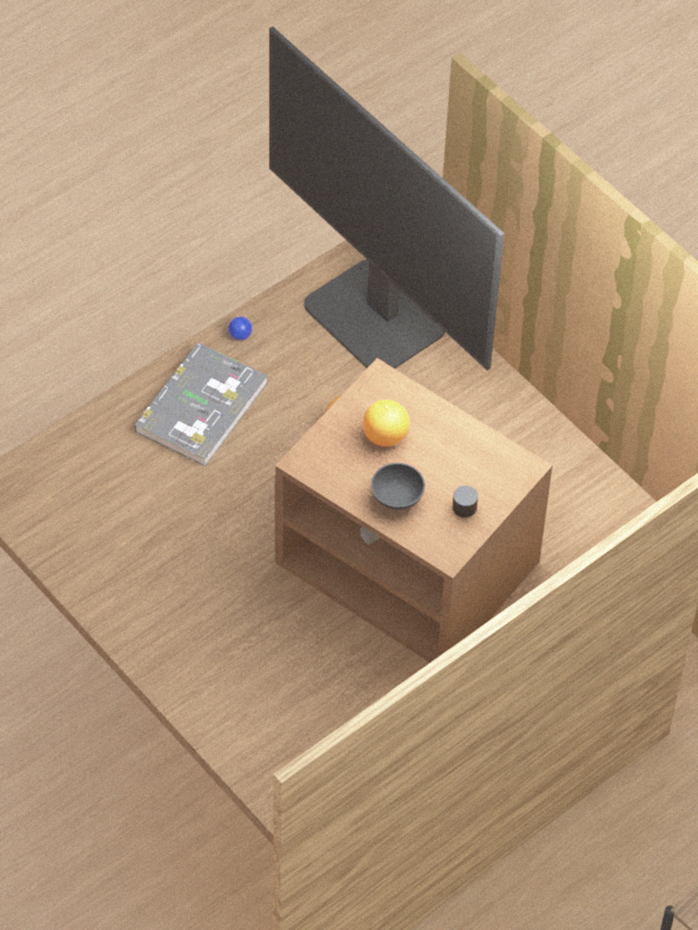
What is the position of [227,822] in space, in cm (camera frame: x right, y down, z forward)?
(-22.1, 65.2, 549.8)

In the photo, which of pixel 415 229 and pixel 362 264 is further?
pixel 362 264

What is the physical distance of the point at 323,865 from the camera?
489.8 cm

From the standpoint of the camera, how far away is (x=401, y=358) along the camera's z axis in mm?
5305

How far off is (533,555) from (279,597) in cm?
42.8

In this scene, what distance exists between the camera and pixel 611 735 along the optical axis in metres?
5.413

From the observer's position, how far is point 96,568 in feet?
16.563

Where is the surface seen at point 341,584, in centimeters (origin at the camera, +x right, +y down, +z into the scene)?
(-1.3, 19.9, 502.2)

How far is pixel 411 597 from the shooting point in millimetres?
4852

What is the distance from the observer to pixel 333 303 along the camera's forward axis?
5.372m

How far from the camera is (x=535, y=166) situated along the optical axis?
5.285 metres

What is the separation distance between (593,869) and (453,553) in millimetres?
971

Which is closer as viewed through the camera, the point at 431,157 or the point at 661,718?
the point at 661,718

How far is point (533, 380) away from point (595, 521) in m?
0.653

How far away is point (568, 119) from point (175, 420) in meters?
1.654

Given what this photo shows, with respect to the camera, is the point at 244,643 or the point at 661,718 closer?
the point at 244,643

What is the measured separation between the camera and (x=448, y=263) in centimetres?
502.2
